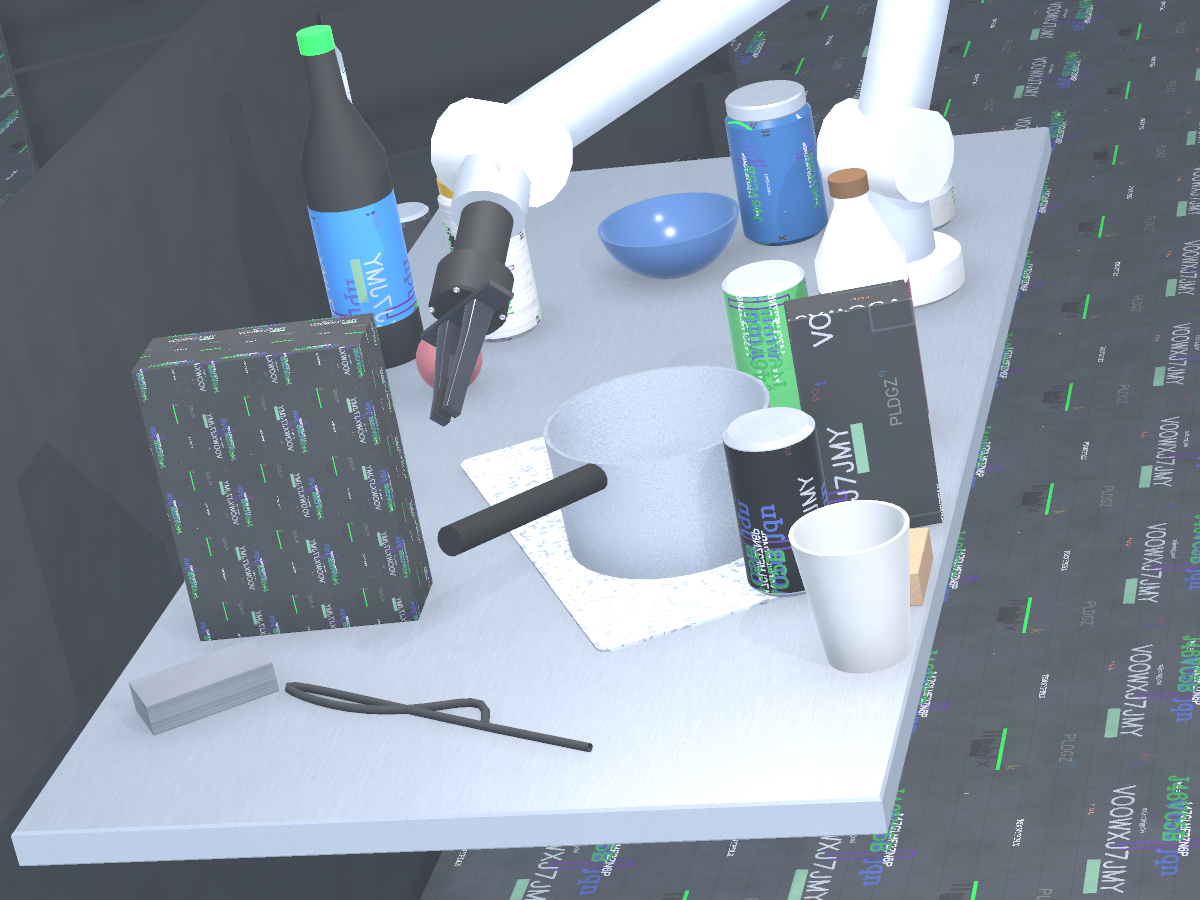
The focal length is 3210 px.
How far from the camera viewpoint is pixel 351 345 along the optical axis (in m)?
2.270

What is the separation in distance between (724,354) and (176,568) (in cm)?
50.7

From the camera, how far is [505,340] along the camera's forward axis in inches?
111.21

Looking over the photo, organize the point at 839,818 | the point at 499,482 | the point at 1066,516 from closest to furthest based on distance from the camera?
1. the point at 839,818
2. the point at 499,482
3. the point at 1066,516

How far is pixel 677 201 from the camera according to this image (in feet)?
9.691

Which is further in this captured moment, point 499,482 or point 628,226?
point 628,226

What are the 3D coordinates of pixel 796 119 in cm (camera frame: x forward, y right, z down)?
(287.2, 17.6, -29.5)

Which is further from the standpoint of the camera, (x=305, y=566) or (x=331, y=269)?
(x=331, y=269)

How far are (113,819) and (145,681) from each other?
0.151m

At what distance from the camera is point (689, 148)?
438.9cm

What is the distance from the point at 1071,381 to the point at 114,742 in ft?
7.164

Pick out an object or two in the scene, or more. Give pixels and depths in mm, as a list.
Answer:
- bottle (354, 207): 2755 mm

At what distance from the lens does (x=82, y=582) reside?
2.579m

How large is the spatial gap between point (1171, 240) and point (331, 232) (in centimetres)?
210.1

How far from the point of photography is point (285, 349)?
2285mm

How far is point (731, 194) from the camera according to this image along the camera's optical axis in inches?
120.64

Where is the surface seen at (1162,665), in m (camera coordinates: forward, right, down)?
(3.493, 0.611, 0.234)

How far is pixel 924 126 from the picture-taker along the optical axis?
2.684 metres
